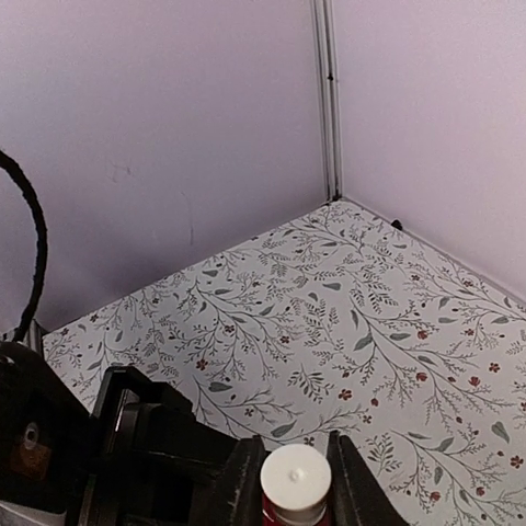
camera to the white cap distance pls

2.7in.

